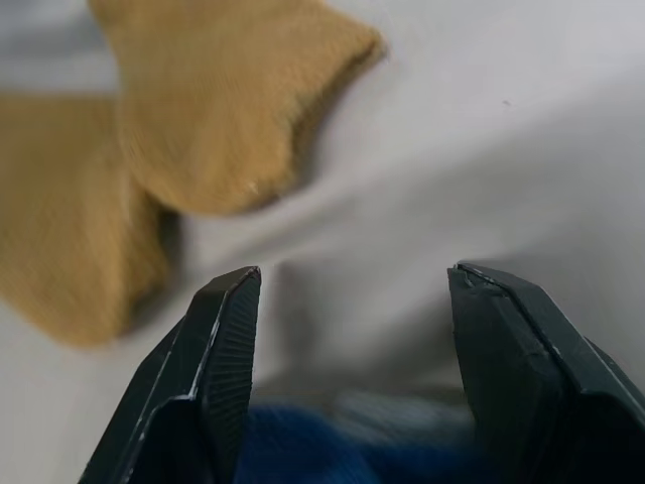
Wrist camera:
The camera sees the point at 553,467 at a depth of 6.2 cm.
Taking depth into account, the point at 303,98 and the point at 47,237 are 9.7 cm apart.
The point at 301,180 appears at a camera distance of 12.4 cm.
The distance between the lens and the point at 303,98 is 12.3 cm.
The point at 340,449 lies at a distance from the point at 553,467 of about 4.2 cm.
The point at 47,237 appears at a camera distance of 13.3 cm.
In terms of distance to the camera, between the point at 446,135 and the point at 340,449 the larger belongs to the point at 446,135.
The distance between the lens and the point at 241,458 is 8.7 cm.
